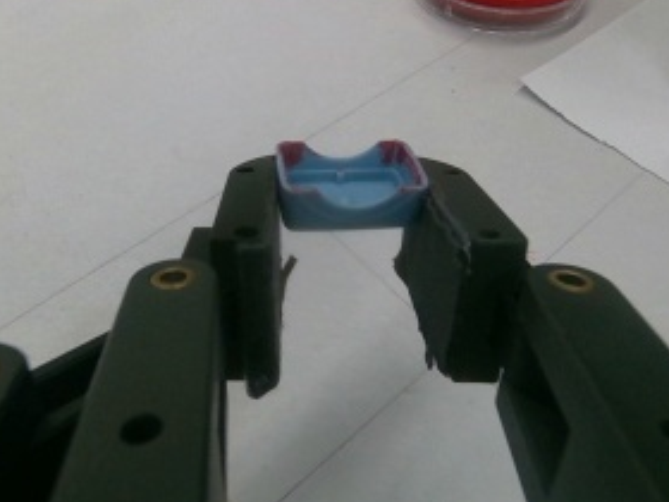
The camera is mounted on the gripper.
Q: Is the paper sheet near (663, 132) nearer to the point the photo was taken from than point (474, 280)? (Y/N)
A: N
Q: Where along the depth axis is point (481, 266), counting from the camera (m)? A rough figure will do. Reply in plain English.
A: 0.08 m.
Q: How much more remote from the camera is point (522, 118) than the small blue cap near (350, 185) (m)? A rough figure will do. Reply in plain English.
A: About 0.12 m further away.
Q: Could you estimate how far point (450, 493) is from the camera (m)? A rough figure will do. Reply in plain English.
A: 0.13 m or so.
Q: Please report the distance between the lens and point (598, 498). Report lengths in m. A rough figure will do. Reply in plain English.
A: I'd estimate 0.05 m.
